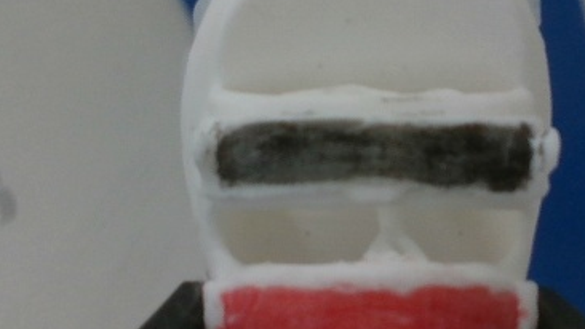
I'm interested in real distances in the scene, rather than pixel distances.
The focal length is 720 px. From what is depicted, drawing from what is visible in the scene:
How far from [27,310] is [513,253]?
0.520 feet

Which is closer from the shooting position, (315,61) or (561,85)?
(315,61)

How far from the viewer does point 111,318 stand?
0.215 meters

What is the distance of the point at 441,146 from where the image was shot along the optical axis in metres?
0.088

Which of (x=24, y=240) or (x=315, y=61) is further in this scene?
(x=24, y=240)

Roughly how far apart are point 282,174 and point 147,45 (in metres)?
0.115

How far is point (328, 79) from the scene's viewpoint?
0.304ft

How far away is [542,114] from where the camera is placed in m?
0.184

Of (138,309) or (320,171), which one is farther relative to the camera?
(138,309)

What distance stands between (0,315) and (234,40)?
0.153 meters

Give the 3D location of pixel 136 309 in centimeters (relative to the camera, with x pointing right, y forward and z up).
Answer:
(-4.6, 21.5, -4.2)

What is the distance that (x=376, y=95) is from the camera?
3.56 inches

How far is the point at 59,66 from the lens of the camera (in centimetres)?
19.4

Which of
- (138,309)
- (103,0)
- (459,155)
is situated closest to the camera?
(459,155)

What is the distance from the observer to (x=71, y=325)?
21.5cm

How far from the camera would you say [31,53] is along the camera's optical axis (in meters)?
0.193

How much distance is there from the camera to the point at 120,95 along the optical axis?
198 mm

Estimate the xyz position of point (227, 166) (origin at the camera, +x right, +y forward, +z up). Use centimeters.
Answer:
(-0.8, 9.2, 0.0)

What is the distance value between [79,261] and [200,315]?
0.384ft

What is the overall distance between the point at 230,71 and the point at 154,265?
12.8 centimetres

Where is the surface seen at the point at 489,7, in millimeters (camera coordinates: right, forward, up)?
(25, 92, 20)

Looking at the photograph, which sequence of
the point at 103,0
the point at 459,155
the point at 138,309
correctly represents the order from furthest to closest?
the point at 138,309 > the point at 103,0 > the point at 459,155
